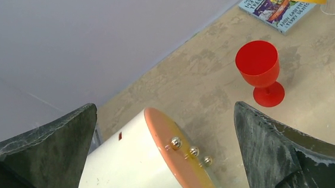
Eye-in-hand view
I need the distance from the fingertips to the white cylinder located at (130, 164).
24.4cm.
